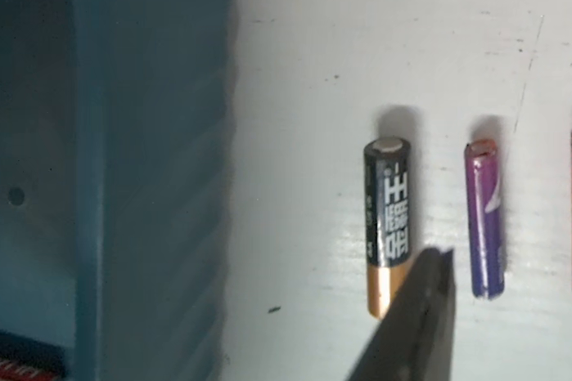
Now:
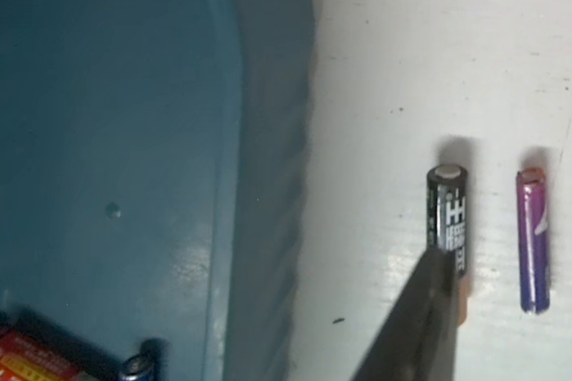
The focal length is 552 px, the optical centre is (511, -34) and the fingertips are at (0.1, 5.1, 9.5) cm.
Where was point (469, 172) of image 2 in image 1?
[412, 144]
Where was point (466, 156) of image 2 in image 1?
[410, 127]
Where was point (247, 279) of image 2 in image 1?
[141, 267]
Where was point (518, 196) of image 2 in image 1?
[467, 171]
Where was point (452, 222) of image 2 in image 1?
[392, 201]
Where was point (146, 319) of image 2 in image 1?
[60, 315]
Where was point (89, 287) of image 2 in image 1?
out of view
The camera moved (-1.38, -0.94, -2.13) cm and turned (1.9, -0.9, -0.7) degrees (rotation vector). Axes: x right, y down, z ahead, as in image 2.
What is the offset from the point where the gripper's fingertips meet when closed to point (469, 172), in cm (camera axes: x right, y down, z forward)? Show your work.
Same point in image 1: (412, 144)
Lens distortion: small
With the camera's turn undone = (412, 144) rotated by (-1.9, 0.9, 0.7) degrees = (418, 163)
Parallax in x = 418 - 469 = -51 px
Pixels from centre = 418 - 511 = -93 px
Depth = (focal length * move right - pixels from centre * move ahead) / parallax = (552 * (-1.38) - (-93) * (-2.13)) / (-51) = (-761.76 - 198.09) / (-51) = -959.85 / (-51) = 18.8 cm
Right of the camera ~ -1.4 cm
Down from the camera ~ 6.5 cm
Offset = (right, down, depth) - fingertips = (-1.4, 6.5, 18.8) - (0.1, 5.1, 9.5) = (-1.5, 1.4, 9.3) cm
Would the fingertips close on that exact spot? no
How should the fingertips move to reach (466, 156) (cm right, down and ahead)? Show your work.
Same point in image 1: (410, 127)
Lens distortion: small
With the camera's turn undone = (410, 127) rotated by (-1.9, 0.9, 0.7) degrees = (416, 145)
Parallax in x = 416 - 466 = -50 px
Pixels from centre = 416 - 511 = -95 px
Depth = (focal length * move right - pixels from centre * move ahead) / parallax = (552 * (-1.38) - (-95) * (-2.13)) / (-50) = (-761.76 - 202.35) / (-50) = -964.11 / (-50) = 19.3 cm
Right of the camera ~ -1.6 cm
Down from the camera ~ 6.2 cm
Offset = (right, down, depth) - fingertips = (-1.6, 6.2, 19.3) - (0.1, 5.1, 9.5) = (-1.7, 1.1, 9.8) cm
Would the fingertips close on that exact spot? no
